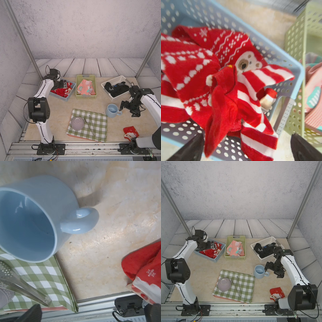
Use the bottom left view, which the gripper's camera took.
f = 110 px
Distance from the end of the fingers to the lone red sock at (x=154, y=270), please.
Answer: 6.2in
